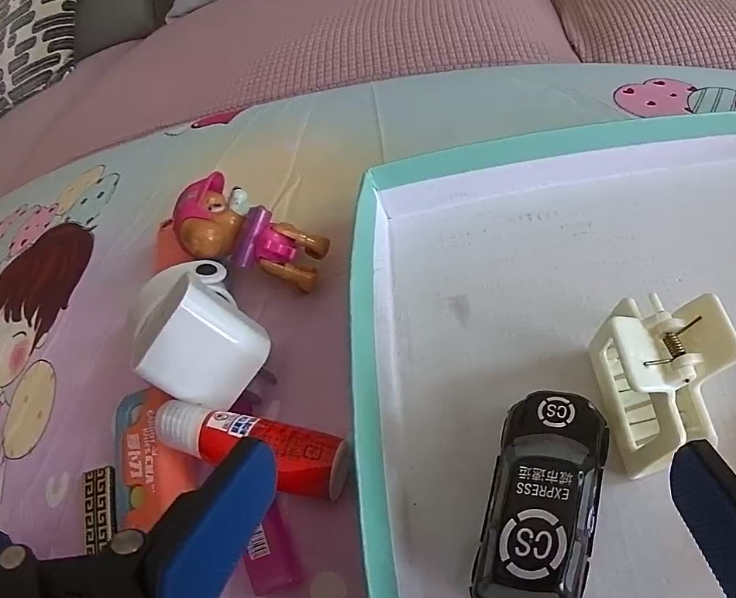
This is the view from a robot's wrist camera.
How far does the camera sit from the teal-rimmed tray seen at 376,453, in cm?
Approximately 14.2 centimetres.
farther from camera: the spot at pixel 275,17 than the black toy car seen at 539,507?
Yep.
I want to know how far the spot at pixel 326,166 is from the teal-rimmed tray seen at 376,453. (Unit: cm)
Approximately 17.6 centimetres.
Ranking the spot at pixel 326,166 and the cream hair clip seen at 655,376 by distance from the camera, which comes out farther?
The spot at pixel 326,166.
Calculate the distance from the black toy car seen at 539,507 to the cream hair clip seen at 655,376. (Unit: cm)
Approximately 4.6 centimetres.
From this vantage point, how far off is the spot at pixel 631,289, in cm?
Approximately 16.5 centimetres.
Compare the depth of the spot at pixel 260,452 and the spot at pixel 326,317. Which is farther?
The spot at pixel 326,317.
